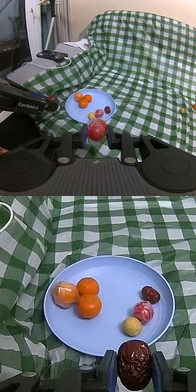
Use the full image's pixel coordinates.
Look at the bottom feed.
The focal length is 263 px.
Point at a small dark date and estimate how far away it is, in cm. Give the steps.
Pixel: (151, 295)
Opposite edges: (141, 290), (160, 299)
Size in pixels = √((160 − 141)² + (299 − 290)²) = 21 px
Physical size ≈ 3.4 cm
Depth = focal length × physical size ÷ size in pixels = 263 × 3.4 ÷ 21 = 42.6 cm
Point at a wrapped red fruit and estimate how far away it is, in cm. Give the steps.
Pixel: (143, 312)
Opposite edges: (136, 303), (151, 319)
Size in pixels = √((151 − 136)² + (319 − 303)²) = 22 px
Physical size ≈ 3.2 cm
Depth = focal length × physical size ÷ size in pixels = 263 × 3.2 ÷ 22 = 38.3 cm
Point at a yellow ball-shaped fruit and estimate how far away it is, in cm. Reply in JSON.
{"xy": [132, 326], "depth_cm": 37.1}
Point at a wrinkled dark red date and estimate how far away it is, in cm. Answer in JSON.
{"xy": [135, 364], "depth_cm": 14.0}
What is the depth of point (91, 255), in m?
0.488
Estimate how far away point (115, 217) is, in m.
0.591
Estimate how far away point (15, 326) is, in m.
0.324
